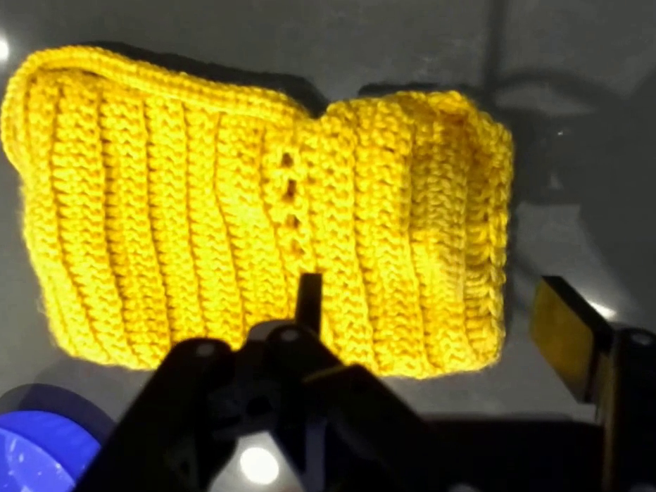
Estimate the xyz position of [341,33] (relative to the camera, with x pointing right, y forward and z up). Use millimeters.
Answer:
(6, 251, 103)

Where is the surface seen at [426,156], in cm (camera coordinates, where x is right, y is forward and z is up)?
(4.2, 22.0, 3.8)

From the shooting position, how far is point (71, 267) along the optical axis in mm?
279

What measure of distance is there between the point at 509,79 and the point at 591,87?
3.5 centimetres

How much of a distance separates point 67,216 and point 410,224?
178mm

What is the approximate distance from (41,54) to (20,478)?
32.0 cm

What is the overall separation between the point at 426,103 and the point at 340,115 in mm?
39

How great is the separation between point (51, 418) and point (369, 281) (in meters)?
0.266

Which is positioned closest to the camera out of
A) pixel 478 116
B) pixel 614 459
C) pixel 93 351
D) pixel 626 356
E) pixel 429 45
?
pixel 614 459

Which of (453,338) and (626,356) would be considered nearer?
(626,356)

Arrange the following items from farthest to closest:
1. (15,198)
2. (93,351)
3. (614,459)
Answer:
(15,198)
(93,351)
(614,459)

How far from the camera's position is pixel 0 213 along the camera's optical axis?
0.340 metres

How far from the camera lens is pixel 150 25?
0.905ft

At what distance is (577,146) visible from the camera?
237 mm

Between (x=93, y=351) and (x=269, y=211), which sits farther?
(x=93, y=351)

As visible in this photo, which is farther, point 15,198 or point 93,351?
point 15,198

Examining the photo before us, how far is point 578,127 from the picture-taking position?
9.22 inches

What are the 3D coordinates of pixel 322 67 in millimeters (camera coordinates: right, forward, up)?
(-3, 258, 89)

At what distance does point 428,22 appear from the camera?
239mm

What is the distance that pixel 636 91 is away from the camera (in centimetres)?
22.4

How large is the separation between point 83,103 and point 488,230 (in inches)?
8.15

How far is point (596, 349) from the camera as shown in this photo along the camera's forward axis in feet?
0.417

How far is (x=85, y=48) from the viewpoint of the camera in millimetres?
266
